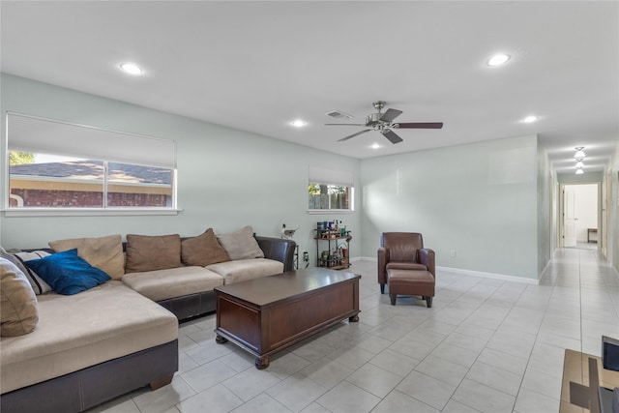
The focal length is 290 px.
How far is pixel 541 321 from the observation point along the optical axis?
3.19m

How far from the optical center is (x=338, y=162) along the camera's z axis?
6.54m

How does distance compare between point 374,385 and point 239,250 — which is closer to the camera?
point 374,385

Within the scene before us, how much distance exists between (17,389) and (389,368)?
225cm

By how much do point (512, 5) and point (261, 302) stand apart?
2619mm

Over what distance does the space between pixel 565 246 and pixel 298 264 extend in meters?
9.95

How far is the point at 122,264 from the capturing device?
10.2 ft

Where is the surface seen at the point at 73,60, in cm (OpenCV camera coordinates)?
(-205, -127, 252)

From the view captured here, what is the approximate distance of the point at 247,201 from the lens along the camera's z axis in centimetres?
475

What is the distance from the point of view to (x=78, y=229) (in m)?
3.17

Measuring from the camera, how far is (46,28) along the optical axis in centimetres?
208

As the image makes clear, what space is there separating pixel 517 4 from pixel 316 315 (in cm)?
273

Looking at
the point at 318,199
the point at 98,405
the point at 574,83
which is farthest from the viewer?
the point at 318,199

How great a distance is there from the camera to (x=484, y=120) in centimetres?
405

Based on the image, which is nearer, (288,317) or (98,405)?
(98,405)

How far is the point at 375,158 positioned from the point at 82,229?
221 inches

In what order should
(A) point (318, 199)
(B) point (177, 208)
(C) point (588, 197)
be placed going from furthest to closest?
(C) point (588, 197) → (A) point (318, 199) → (B) point (177, 208)

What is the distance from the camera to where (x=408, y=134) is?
4.85 meters

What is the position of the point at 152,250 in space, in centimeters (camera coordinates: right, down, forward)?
(-184, 51, 340)

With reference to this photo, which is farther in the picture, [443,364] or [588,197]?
[588,197]

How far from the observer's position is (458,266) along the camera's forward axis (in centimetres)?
555

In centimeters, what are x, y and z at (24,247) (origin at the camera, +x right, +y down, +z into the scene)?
(-280, 40, 286)

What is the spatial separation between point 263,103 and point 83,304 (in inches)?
103
